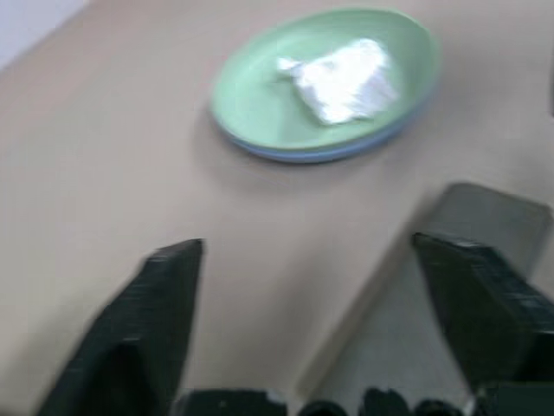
Q: What's the depth to pixel [464, 158]?
[A] 14.7 cm
[B] 23.1 cm
A: B
Q: From the camera's point of view, is pixel [298, 295] more than 30 cm away?
[A] No
[B] Yes
A: A
Q: Compare pixel [126, 296] with pixel [224, 122]: which one is closer to the camera?
[A] pixel [224, 122]
[B] pixel [126, 296]
A: B
Q: Work out how far pixel [126, 296] is from pixel [347, 163].
[A] 20.5 cm
[B] 35.0 cm
A: A
